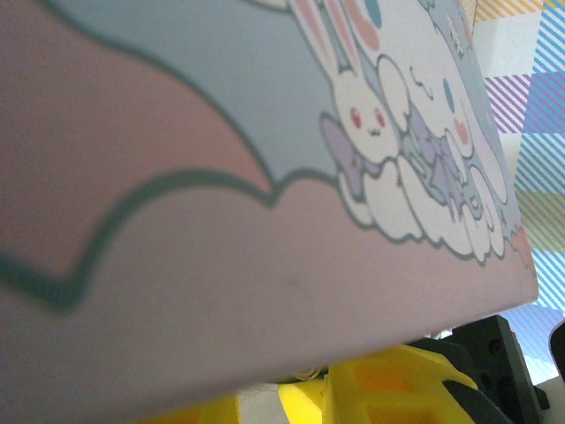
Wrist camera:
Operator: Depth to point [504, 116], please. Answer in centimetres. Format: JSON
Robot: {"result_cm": 54.7}
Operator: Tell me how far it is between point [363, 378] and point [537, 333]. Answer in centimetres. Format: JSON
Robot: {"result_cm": 64.2}
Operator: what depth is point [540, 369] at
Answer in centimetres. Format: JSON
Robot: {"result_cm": 54.7}
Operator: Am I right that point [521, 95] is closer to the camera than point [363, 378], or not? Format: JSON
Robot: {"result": false}
